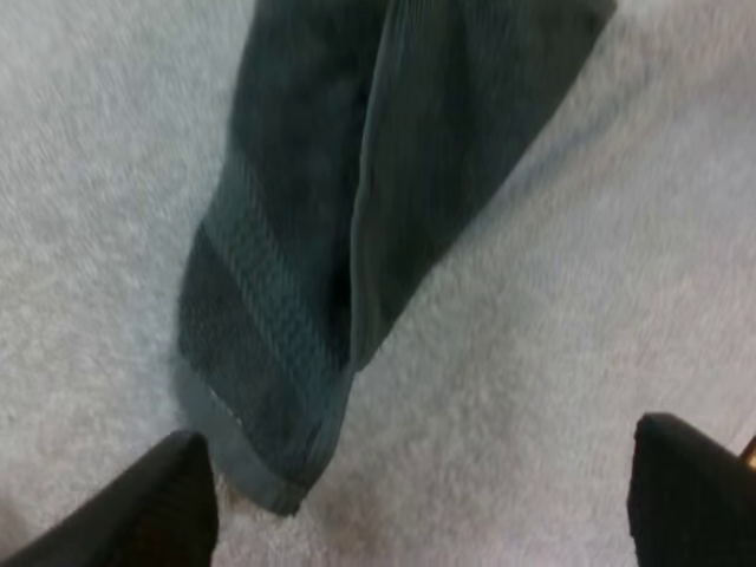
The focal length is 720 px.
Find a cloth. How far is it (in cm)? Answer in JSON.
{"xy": [384, 117], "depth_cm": 32.0}
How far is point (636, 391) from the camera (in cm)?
31.7
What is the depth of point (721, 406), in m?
0.321
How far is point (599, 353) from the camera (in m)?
0.320
